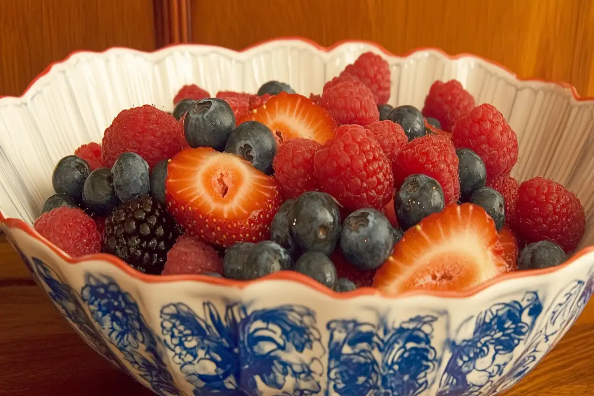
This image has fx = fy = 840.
A grasp on the blackberry located at [141, 234] requires a jaw opening of about 2.1 cm.
From the halved strawberry located at [445, 252] to the blackberry located at [141, 234] it is 8.5 cm.
The range from the camera to the mixed berry salad located at [313, 189] is 24.9 cm.
The width across the raspberry located at [355, 169] works out to 2.0 cm.
The actual length of the halved strawberry located at [445, 252] is close to 3.5 cm.
